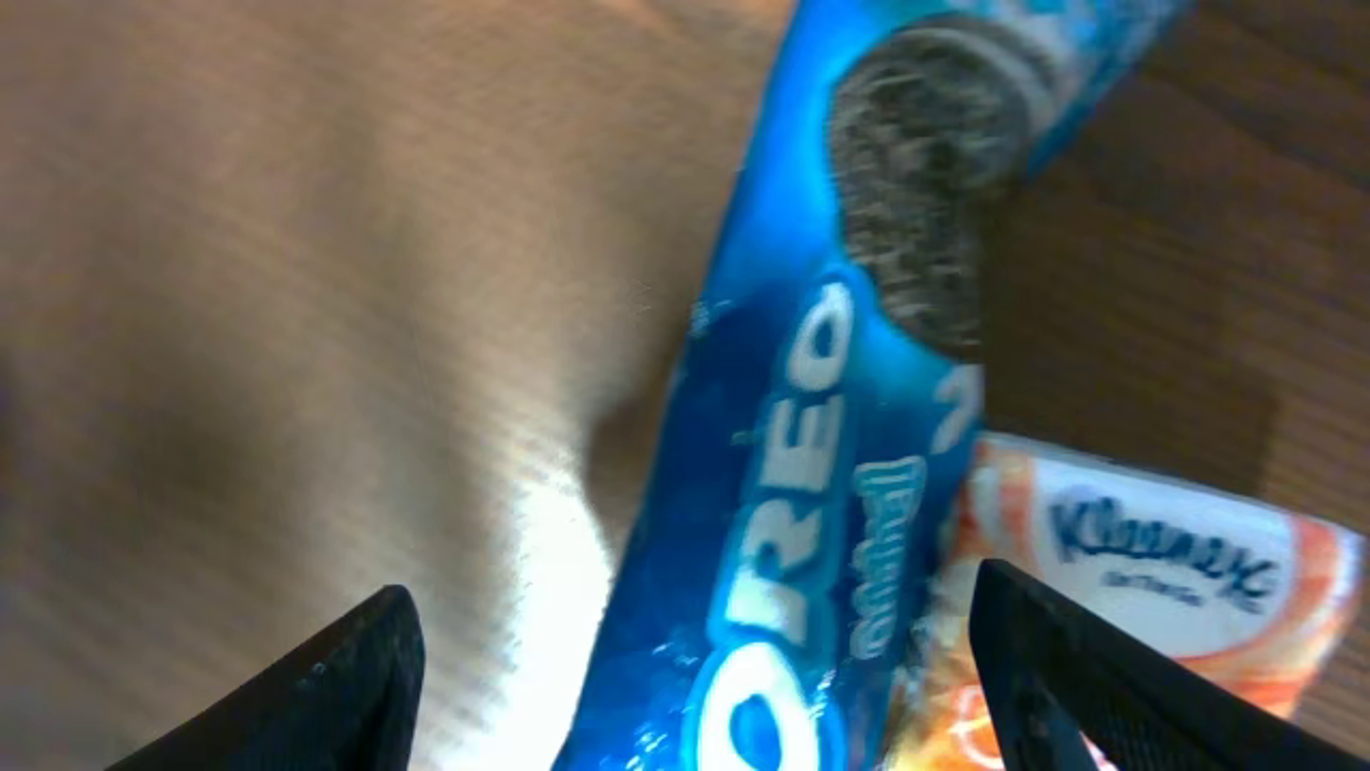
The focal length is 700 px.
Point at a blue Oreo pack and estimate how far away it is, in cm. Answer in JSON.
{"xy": [833, 493], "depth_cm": 10.1}
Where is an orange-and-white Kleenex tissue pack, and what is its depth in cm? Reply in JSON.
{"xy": [1133, 579], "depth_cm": 10.0}
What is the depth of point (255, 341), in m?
0.148
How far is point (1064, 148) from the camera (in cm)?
12.8
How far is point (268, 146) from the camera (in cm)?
14.7
